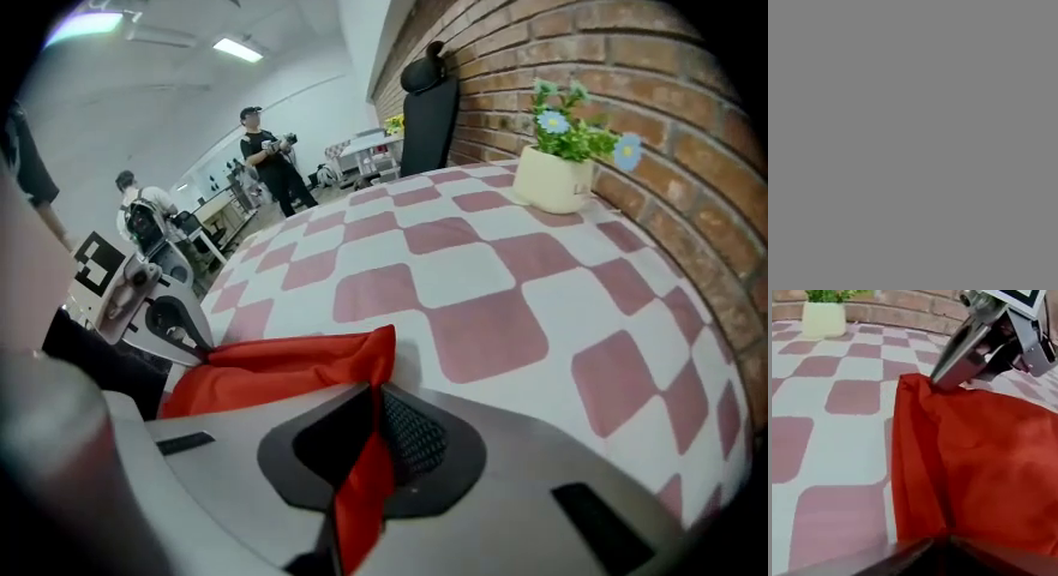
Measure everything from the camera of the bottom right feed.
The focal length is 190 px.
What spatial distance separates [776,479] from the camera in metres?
0.130

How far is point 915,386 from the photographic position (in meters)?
0.244

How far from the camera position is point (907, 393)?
0.231 metres

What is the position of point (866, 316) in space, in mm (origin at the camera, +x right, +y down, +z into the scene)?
(-153, -359, 534)

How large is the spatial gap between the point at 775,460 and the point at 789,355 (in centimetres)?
25.3

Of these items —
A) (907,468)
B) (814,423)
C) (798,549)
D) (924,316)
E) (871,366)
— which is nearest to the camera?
(798,549)

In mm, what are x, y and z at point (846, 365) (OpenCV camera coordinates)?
(-114, -112, 297)

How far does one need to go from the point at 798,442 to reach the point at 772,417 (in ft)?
0.182

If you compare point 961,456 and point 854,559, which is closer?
point 854,559

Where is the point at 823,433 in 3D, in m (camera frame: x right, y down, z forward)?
(-0.089, 0.000, 0.176)

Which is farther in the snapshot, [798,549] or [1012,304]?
[1012,304]

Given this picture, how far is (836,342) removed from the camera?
1.225ft

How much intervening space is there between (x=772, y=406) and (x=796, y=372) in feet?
0.290

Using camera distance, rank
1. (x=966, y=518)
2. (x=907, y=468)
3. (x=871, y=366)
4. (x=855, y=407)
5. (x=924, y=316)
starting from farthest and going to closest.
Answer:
(x=924, y=316) → (x=871, y=366) → (x=855, y=407) → (x=907, y=468) → (x=966, y=518)

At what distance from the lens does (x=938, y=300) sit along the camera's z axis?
529 mm

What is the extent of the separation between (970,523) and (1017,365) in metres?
0.202

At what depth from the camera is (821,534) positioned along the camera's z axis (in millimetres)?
107

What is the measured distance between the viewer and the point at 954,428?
195mm

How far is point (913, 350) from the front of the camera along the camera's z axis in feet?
1.347

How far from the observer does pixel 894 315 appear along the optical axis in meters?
0.544

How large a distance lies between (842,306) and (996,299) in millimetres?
350

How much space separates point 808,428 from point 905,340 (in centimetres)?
37.9

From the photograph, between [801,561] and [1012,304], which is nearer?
[801,561]
